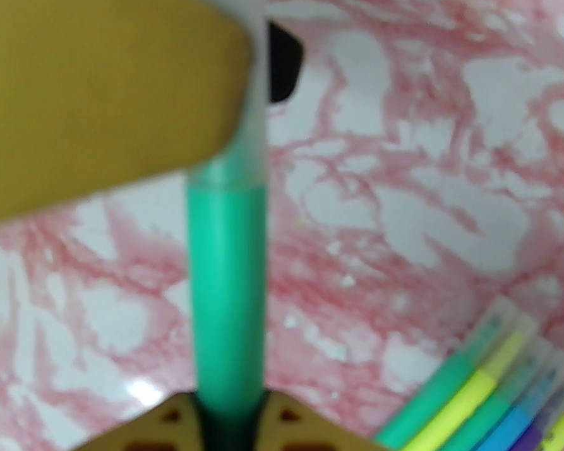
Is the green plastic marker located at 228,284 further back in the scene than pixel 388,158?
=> No.
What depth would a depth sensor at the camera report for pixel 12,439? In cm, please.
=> Around 24.8 cm.
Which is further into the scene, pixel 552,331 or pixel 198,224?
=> Pixel 552,331.
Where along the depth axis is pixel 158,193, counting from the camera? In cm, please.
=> Around 26.2 cm.
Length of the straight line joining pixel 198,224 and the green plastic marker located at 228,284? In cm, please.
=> Around 1.2 cm.
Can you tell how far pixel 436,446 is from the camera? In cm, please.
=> Around 16.9 cm.
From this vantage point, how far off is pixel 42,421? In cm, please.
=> Around 24.5 cm.
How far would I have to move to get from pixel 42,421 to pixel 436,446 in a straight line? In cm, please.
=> Around 26.1 cm.
